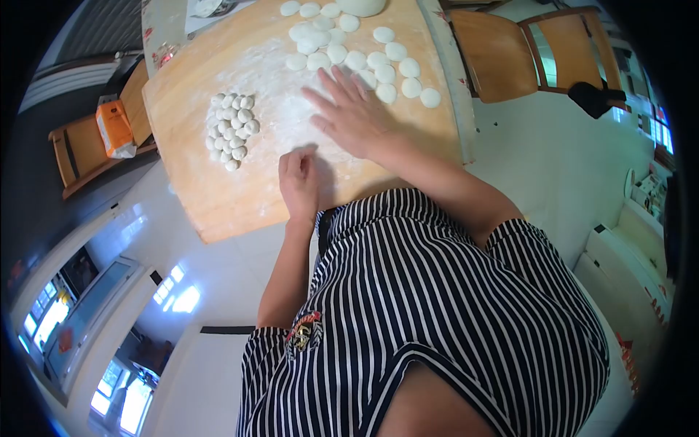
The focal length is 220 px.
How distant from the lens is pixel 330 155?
1.434ft

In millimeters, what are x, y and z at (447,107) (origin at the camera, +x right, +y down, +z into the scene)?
(217, -240, 368)

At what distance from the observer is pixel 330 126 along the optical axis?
329 millimetres

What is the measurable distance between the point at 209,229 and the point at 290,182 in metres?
0.327

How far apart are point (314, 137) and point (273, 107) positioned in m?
0.106

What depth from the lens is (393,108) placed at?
38.1 centimetres

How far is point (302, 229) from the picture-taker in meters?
0.393

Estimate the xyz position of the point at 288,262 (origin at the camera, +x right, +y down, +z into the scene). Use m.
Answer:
(-0.090, 0.064, 0.381)

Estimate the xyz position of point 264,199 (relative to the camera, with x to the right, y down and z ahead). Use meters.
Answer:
(-0.172, -0.060, 0.488)

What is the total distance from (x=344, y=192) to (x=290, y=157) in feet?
0.465

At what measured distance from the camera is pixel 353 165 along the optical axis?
44.6cm

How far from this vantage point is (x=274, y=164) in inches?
17.78

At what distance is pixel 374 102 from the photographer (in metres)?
0.388

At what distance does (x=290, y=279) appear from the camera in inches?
14.42

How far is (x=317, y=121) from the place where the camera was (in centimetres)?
32.7
